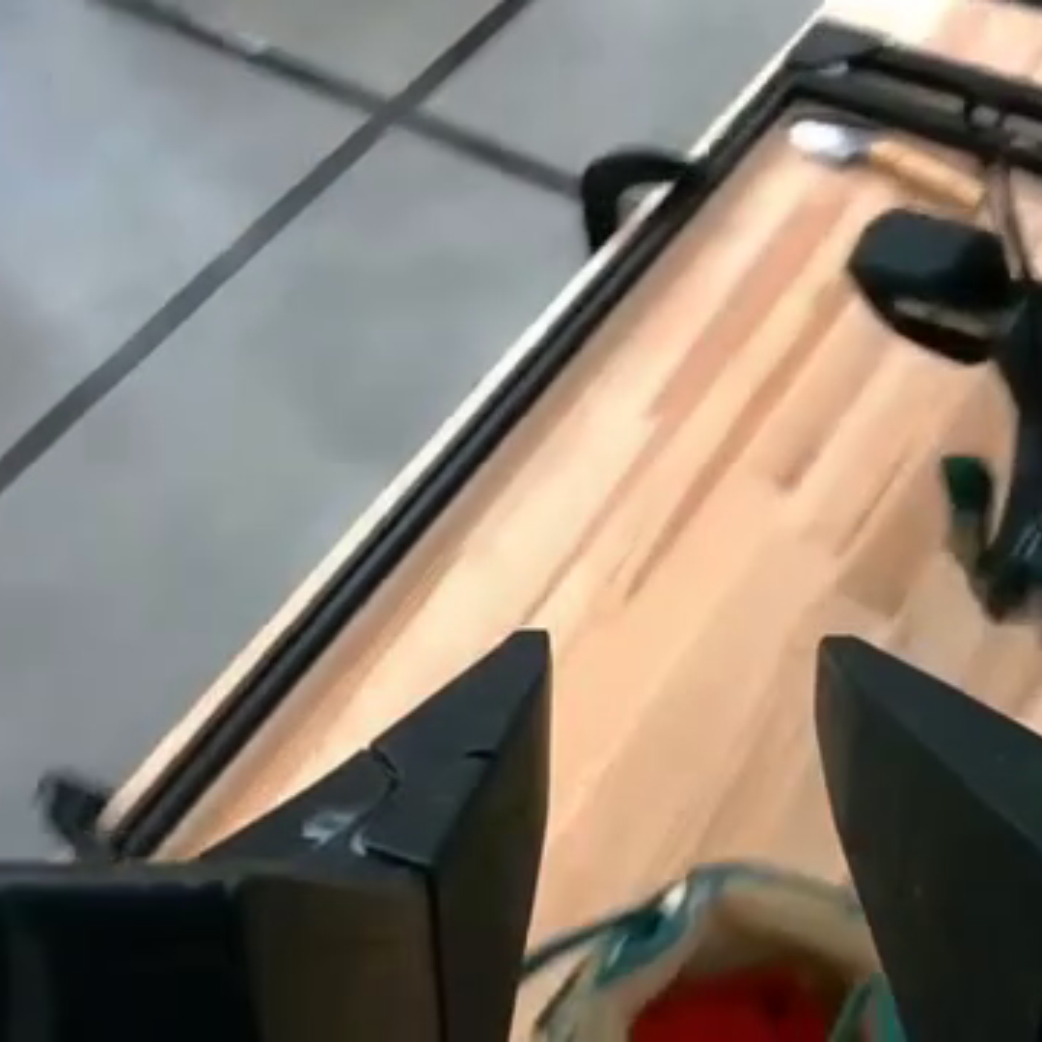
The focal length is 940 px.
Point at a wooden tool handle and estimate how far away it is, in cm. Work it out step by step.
Position in the image: (930, 175)
Edges: (870, 145), (983, 202)
Size in pixels = √((983 − 870)² + (202 − 145)²) = 127 px
Actual size ≈ 9.7 cm
Depth = focal length × actual size / size in pixels = 940 × 9.7 / 127 = 71.8 cm
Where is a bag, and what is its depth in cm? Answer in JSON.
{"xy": [751, 916], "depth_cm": 39.2}
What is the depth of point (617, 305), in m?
0.68
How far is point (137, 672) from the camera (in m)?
1.54
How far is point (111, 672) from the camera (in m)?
1.55
